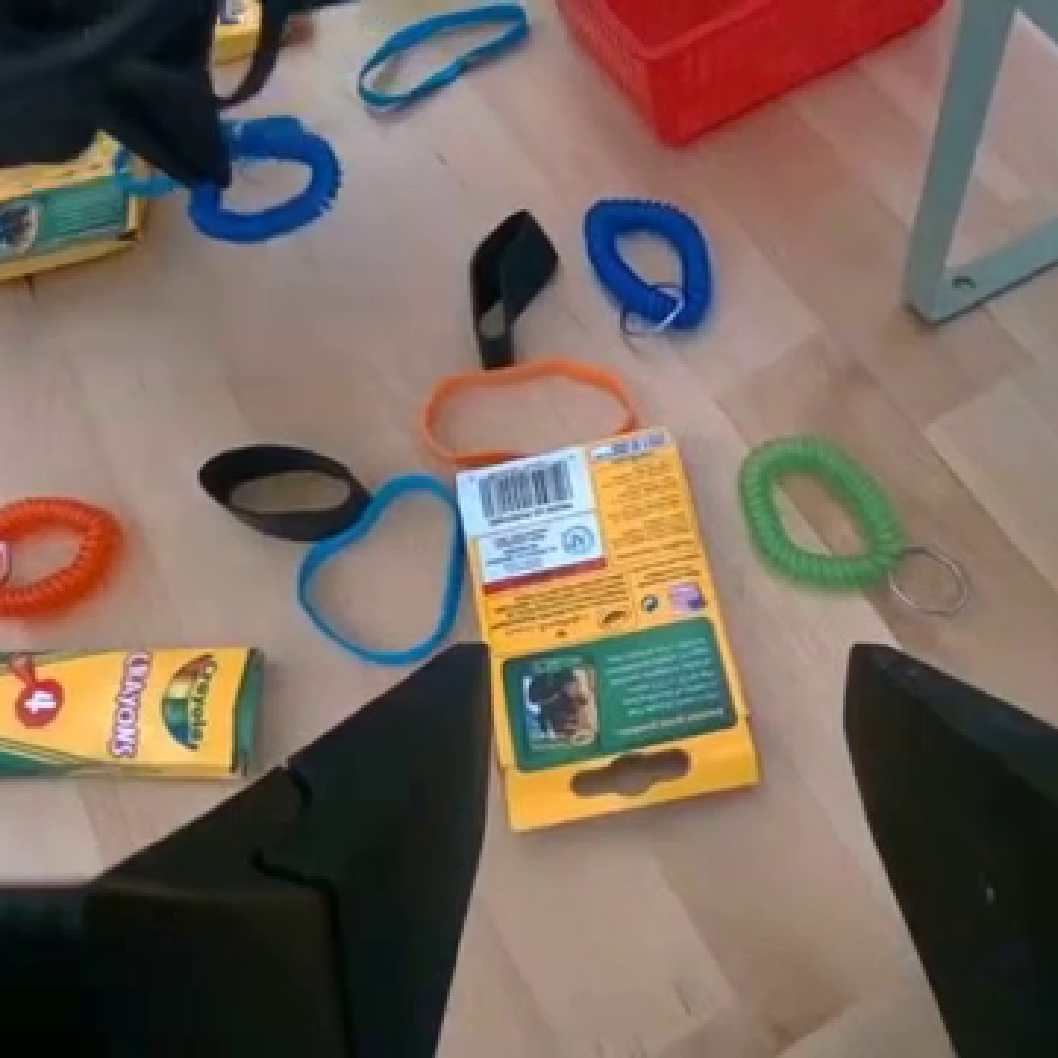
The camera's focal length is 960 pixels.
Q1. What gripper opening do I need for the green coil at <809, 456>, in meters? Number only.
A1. 0.042

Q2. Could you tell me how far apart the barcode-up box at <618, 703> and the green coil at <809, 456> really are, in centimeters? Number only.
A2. 10.0

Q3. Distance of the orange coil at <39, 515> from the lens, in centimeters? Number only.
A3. 32.5

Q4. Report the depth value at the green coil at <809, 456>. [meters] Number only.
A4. 0.301

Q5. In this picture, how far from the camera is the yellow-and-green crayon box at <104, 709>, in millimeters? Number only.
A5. 281

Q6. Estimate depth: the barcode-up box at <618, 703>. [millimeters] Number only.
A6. 269

